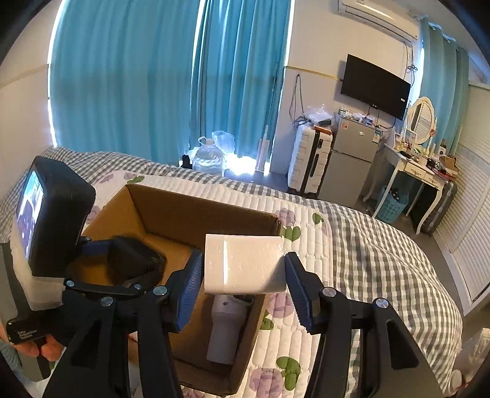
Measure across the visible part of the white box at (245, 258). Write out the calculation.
Actual span ≈ 3.7 cm
Edges: (245, 235), (245, 294)
Span in the image = 294 − 235 = 59 px
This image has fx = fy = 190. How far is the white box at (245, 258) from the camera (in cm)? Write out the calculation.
Depth = focal length × actual span / span in the image = 190 × 3.7 / 59 = 11.9 cm
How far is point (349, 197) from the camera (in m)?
1.590
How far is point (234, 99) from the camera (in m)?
1.800
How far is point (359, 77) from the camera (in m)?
1.204
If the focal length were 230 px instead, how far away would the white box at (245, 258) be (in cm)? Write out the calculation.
Depth = focal length × actual span / span in the image = 230 × 3.7 / 59 = 14.4 cm
